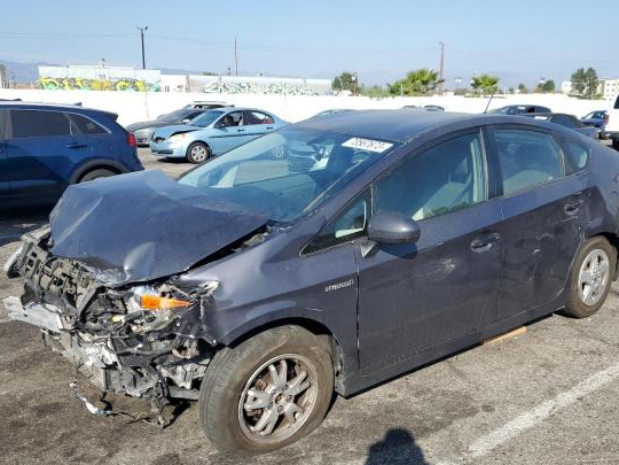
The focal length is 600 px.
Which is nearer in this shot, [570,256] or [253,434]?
[253,434]

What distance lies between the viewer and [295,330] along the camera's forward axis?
3035mm

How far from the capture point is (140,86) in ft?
137

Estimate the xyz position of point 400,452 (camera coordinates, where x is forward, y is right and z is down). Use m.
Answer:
(3.14, 0.48, 1.16)

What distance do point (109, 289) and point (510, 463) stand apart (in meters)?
2.22

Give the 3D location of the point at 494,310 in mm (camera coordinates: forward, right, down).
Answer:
(3834, 1203, 506)

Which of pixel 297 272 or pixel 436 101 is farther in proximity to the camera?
pixel 436 101

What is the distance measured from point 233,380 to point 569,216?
2.74 metres

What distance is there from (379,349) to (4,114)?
707 cm

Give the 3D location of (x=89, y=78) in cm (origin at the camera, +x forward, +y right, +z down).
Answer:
(4481, -1632, -1143)

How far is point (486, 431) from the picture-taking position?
3319 mm

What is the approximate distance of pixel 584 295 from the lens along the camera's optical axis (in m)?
4.68

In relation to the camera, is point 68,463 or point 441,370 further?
point 441,370

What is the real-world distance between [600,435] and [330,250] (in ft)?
5.98

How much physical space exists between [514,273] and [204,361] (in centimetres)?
209

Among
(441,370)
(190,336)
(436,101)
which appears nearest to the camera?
(190,336)

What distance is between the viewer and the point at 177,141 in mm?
16267

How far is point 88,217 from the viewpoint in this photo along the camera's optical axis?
11.3 feet

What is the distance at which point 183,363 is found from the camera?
2.95 m

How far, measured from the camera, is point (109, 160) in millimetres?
8931

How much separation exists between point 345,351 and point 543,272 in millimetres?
1732

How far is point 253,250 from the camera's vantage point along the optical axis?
9.62 ft

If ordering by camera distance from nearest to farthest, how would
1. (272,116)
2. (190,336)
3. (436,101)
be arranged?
1. (190,336)
2. (272,116)
3. (436,101)
